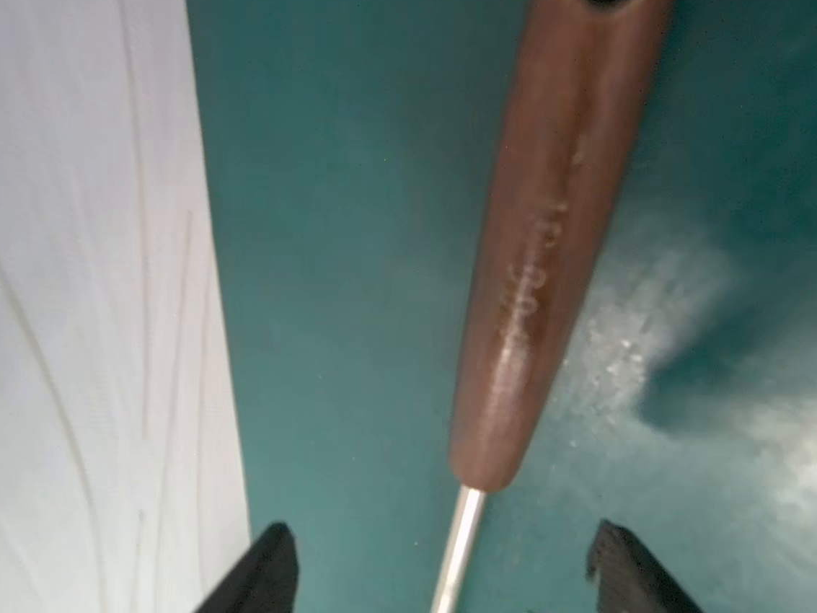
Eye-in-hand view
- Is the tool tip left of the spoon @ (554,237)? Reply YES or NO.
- YES
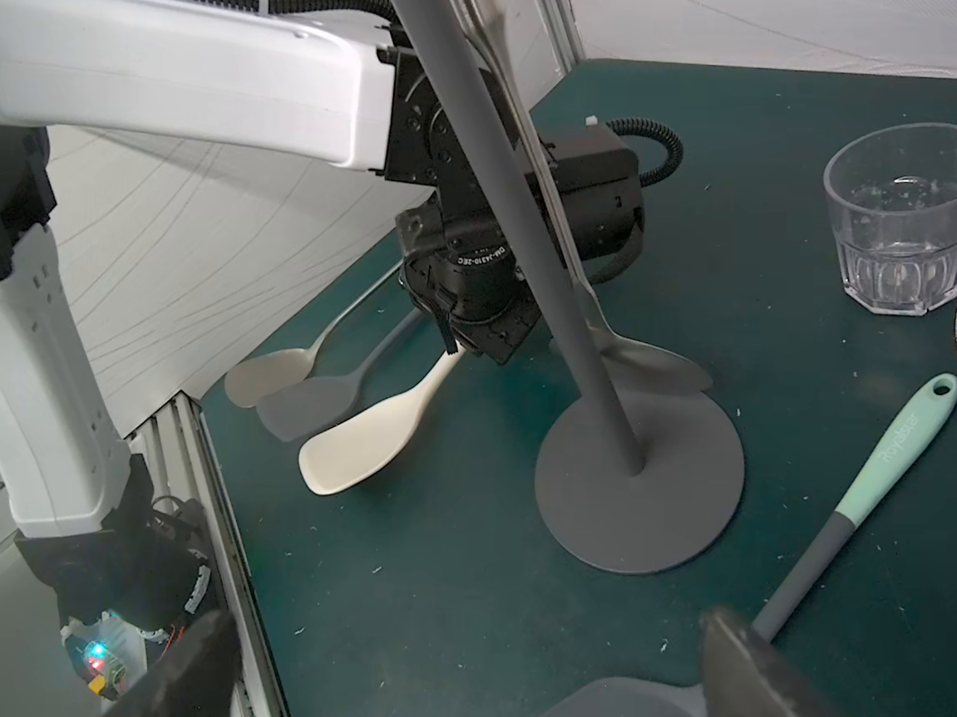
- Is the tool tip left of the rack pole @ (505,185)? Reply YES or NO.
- YES
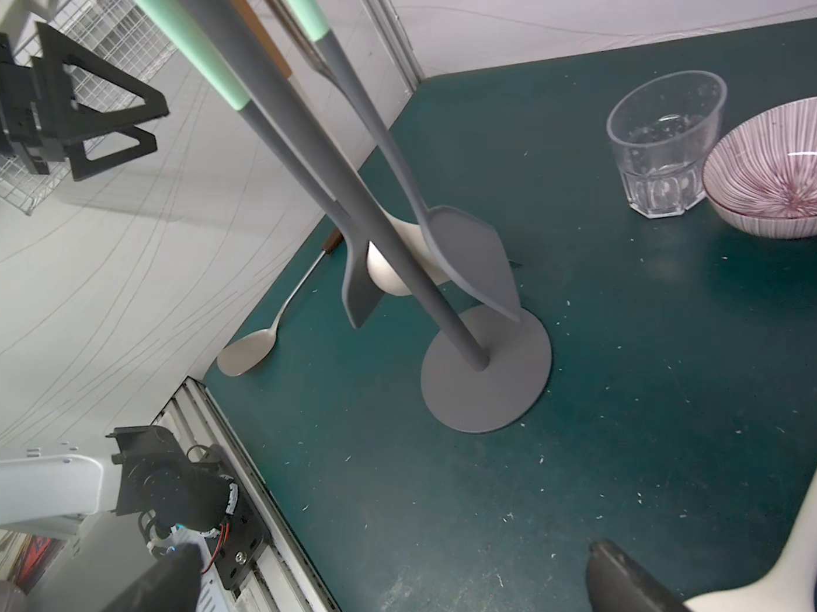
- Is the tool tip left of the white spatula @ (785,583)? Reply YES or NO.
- YES
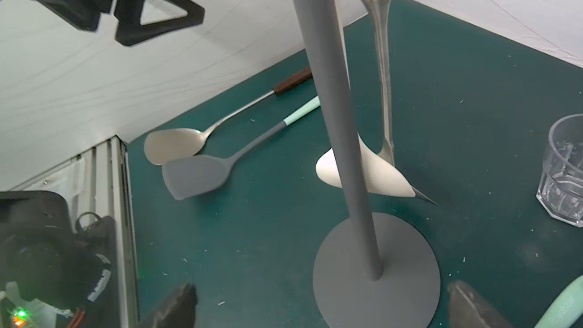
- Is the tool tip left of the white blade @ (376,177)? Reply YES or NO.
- YES
